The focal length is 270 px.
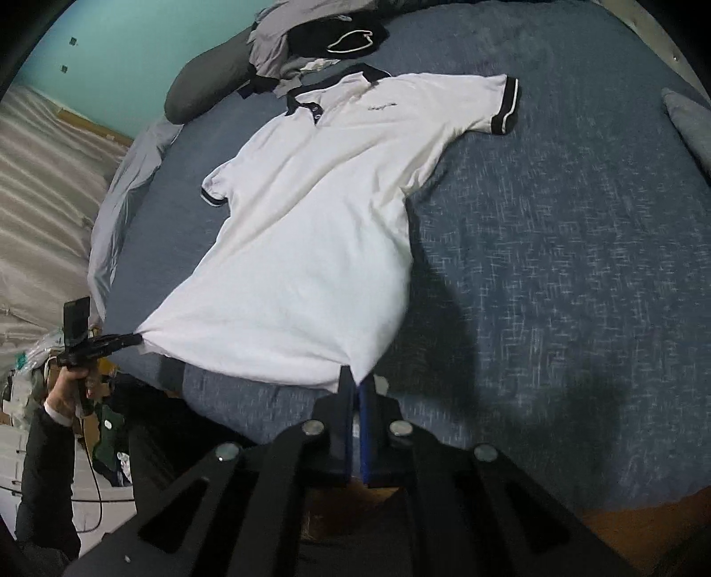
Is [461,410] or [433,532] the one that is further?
[461,410]

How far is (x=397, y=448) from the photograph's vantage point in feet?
0.24

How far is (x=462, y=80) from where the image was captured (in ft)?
1.02

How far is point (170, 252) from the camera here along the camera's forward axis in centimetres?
58.6

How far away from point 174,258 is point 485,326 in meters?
0.67

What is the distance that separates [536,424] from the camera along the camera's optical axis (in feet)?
0.59

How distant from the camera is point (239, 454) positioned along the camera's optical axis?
0.220 ft

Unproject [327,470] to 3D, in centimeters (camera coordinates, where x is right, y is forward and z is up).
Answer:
(-0.8, 6.7, -4.7)

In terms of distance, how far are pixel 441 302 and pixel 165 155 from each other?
1.46 m

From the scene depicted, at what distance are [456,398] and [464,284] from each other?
0.365ft

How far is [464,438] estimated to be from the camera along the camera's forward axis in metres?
0.21

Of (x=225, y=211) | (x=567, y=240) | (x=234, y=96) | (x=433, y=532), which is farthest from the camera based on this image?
(x=234, y=96)

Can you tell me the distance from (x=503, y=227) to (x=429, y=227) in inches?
3.42

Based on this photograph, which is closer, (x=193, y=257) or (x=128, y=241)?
(x=193, y=257)

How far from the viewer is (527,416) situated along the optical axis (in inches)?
7.30

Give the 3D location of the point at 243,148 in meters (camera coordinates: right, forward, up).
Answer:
(-0.257, 0.522, 0.359)

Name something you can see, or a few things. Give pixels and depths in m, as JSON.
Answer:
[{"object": "white polo shirt", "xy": [311, 231], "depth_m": 0.347}, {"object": "bed", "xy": [556, 266], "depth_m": 0.211}]

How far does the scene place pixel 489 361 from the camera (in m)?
0.22
